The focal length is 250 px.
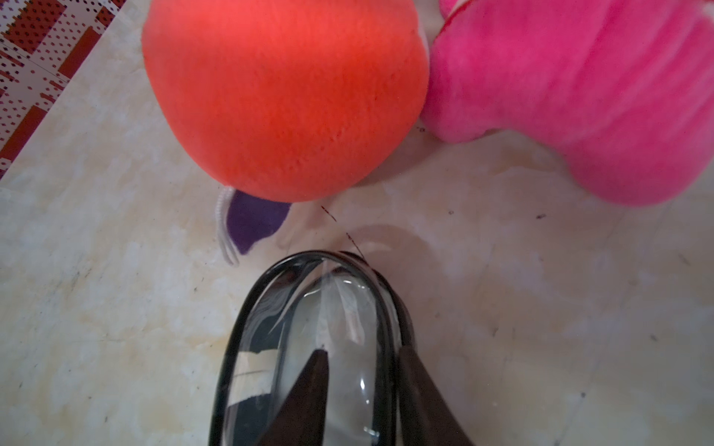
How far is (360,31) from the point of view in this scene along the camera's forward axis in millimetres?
73

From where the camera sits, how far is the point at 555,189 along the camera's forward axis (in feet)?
0.407

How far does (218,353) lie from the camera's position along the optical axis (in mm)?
146

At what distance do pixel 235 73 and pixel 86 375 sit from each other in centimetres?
22.0

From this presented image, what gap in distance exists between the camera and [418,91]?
92mm

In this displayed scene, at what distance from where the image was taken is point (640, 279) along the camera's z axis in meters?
0.106

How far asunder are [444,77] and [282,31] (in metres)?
0.060

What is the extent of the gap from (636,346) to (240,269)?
0.195m

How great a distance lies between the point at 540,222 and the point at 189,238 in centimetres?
21.4

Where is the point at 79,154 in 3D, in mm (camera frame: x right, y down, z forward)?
(-269, -59, 239)

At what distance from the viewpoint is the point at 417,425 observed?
0.204 ft

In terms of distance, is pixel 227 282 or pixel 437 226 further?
pixel 227 282

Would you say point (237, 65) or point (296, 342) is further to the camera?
point (296, 342)

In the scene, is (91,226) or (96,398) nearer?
(96,398)

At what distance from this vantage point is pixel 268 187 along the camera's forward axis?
0.314ft

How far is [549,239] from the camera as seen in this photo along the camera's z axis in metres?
0.119

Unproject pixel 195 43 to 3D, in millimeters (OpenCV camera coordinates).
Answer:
(-48, -48, 73)
